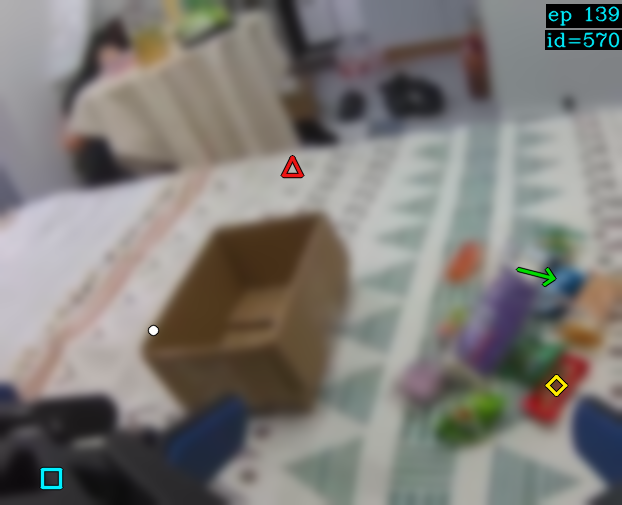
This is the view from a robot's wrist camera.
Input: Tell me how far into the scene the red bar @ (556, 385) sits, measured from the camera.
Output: 364 millimeters
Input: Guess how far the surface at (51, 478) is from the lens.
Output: 69 millimeters
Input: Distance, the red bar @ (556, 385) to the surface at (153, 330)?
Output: 377 millimeters
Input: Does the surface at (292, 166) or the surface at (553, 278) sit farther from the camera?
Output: The surface at (292, 166)
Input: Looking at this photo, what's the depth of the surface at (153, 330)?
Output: 486 millimeters
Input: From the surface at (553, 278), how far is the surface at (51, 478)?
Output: 466 millimeters
